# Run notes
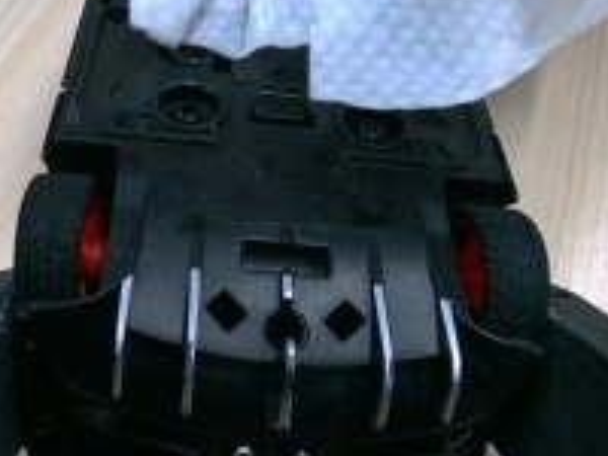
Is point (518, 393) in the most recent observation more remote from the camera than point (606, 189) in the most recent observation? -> No.
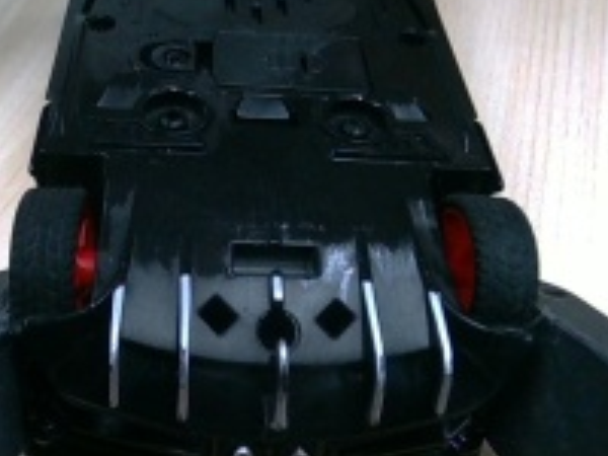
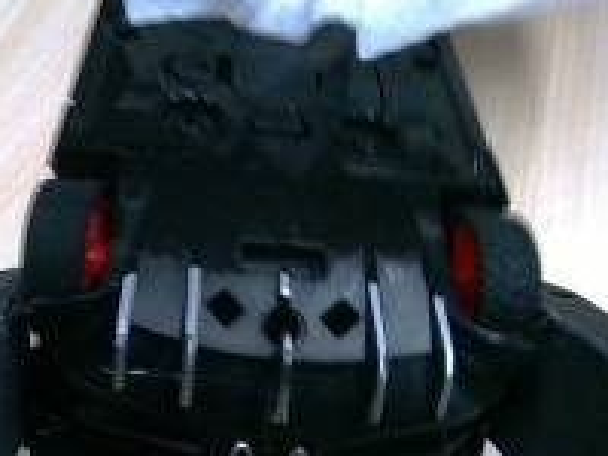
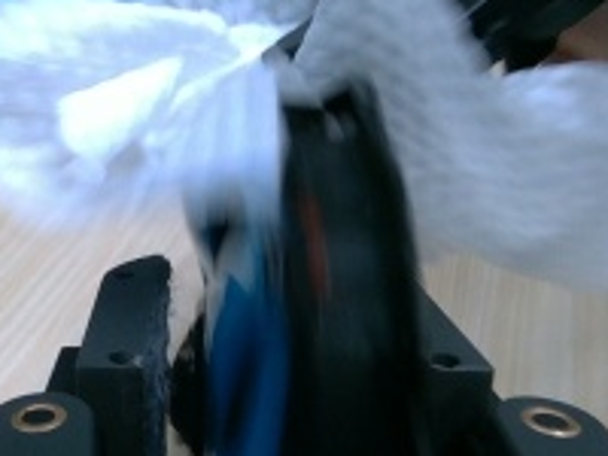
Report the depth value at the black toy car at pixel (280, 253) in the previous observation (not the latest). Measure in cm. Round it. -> Approx. 7 cm.
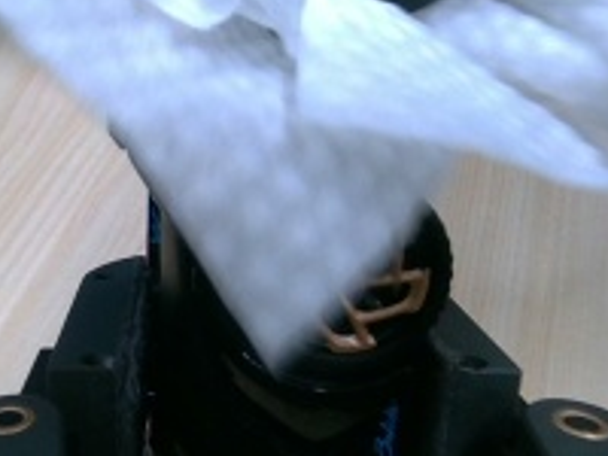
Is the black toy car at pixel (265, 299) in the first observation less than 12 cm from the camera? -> Yes.
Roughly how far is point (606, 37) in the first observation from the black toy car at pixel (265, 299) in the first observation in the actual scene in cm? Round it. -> Approx. 13 cm.
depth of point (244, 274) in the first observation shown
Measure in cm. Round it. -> Approx. 7 cm.
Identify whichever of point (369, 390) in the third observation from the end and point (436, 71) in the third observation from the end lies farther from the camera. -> Point (436, 71) in the third observation from the end.
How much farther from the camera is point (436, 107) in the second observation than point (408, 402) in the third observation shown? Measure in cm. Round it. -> 2 cm.
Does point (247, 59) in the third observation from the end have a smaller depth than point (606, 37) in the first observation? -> Yes.
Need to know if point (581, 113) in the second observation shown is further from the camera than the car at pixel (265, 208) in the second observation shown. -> Yes.
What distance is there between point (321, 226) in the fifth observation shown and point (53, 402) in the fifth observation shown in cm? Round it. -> Approx. 4 cm.
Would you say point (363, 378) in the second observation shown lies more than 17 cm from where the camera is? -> No.
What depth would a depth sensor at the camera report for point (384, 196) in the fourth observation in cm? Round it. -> Approx. 8 cm.
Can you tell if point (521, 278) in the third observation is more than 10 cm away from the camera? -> No.
